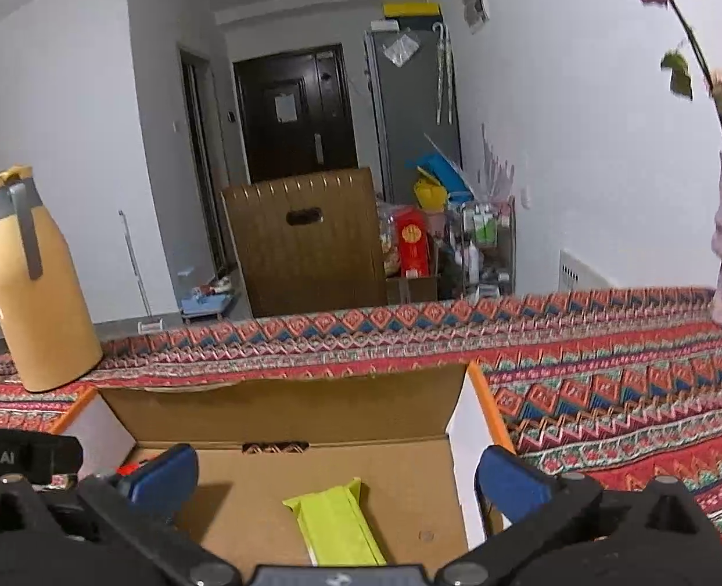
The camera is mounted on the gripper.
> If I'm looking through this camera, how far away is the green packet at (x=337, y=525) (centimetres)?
23.1
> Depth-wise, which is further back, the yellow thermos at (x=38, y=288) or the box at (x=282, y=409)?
yellow thermos
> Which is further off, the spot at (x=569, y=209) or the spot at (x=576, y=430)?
spot at (x=569, y=209)
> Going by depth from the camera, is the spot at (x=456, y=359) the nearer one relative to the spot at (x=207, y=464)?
no
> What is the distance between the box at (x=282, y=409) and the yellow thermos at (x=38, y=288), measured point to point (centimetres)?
39.0
